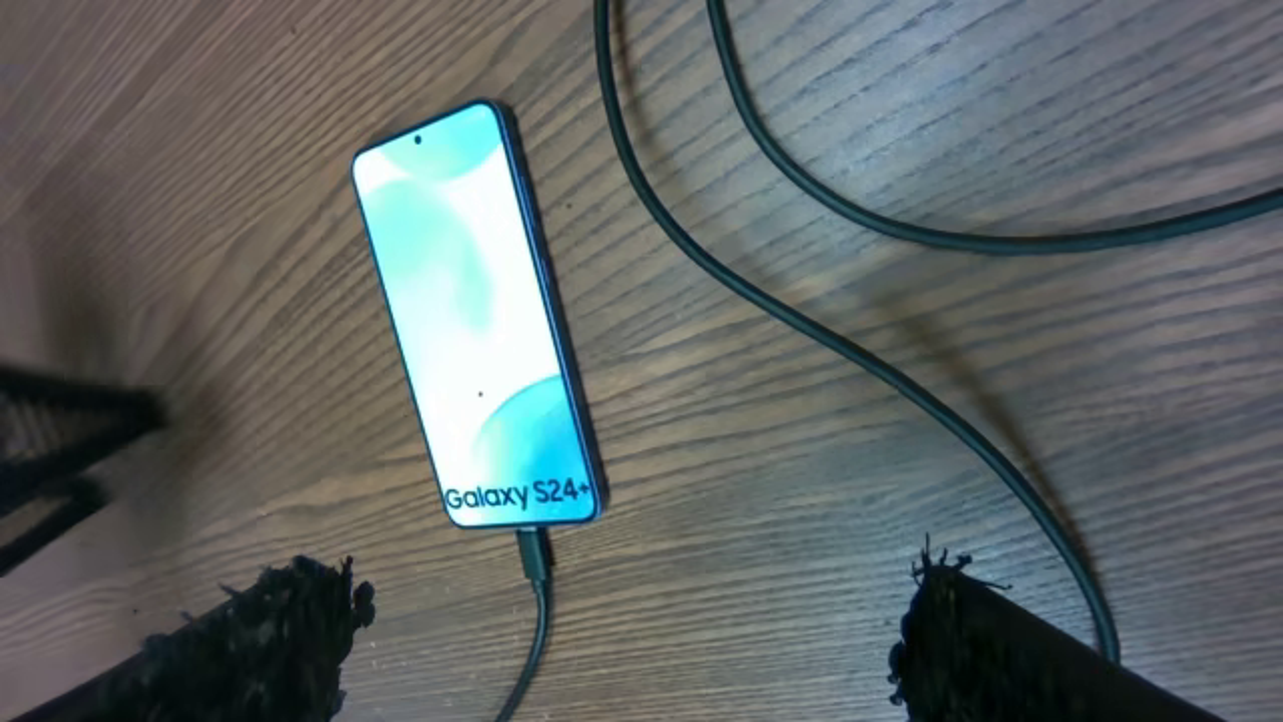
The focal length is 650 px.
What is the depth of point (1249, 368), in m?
0.166
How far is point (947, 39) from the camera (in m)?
0.177
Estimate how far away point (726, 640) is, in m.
0.243
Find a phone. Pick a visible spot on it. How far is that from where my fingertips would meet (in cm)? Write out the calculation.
Where the fingertips would meet: pixel (634, 597), depth ≈ 9.5 cm
Phone: pixel (438, 177), depth ≈ 24.1 cm
Ahead = object depth − fingertip depth = 24.1 − 9.5 = 14.6 cm
Right of the fingertips ≈ -7.3 cm
Down from the fingertips ≈ -10.2 cm
Straight-line distance = √(ahead² + right² + down²) = √(14.6² + (-7.3)² + (-10.2)²) = 19.2 cm
